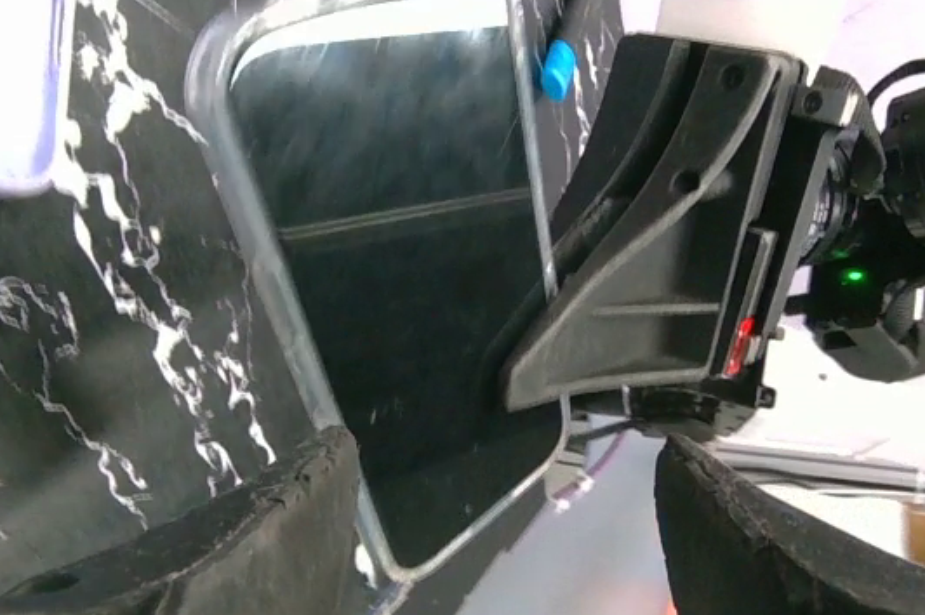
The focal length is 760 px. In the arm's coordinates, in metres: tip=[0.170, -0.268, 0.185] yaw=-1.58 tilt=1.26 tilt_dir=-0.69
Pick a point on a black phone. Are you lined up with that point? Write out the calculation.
Black phone: pixel (378, 94)
Where the gripper would land if lowered straight down: (6, 397)
Offset right in the image ≈ -0.009 m (measured in the arm's xy plane; from this camera angle, the point appears right of the landing spot)
Offset up in the image ≈ 0.069 m
Image right, in the arm's axes = (cos(yaw), sin(yaw)) = (cos(-1.58), sin(-1.58)) = (-0.009, -1.000)
Image up, in the arm's axes = (-sin(yaw), cos(yaw)) = (1.000, -0.009)
Move = offset right × image right + offset up × image up = -0.009 × (-0.009, -1.000) + 0.069 × (1.000, -0.009) = (0.069, 0.008) m
Target = tip + move = (0.170, -0.268) + (0.069, 0.008) = (0.239, -0.260) m
Length of the move = √(0.069² + 0.008²) = 0.069 m
Lined up (within 0.02 m)? 0.069 ≥ 0.02, so no
